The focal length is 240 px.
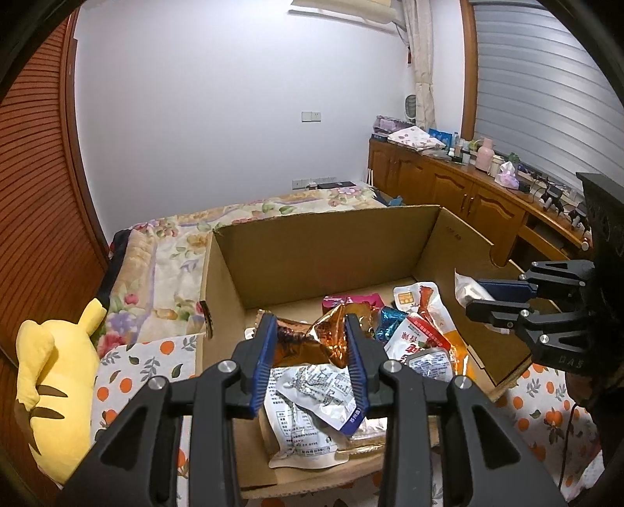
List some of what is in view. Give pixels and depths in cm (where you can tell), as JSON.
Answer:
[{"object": "bed", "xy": [249, 210], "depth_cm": 116.6}, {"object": "yellow plush", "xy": [58, 374]}]

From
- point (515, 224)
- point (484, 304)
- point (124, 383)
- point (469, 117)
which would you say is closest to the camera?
point (484, 304)

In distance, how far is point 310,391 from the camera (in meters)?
0.19

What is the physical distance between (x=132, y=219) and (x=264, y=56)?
1.67 m

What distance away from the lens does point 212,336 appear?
0.15 meters

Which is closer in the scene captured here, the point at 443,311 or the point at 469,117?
the point at 443,311

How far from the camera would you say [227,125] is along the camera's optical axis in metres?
1.51

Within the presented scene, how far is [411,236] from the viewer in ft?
1.02

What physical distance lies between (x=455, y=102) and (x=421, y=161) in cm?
66.8

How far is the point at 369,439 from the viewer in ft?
0.53

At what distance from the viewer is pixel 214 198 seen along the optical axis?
5.923 ft

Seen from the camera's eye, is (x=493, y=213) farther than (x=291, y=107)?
No

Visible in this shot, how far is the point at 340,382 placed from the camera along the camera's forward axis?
19.0cm

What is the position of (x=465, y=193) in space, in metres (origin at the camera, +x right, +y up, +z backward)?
(0.946, 0.404, -1.211)

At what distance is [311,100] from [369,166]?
831 millimetres

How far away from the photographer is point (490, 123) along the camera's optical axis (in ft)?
3.88

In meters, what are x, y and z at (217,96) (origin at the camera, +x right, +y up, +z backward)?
(-0.676, 1.180, -1.347)

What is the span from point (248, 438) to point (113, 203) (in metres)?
2.13
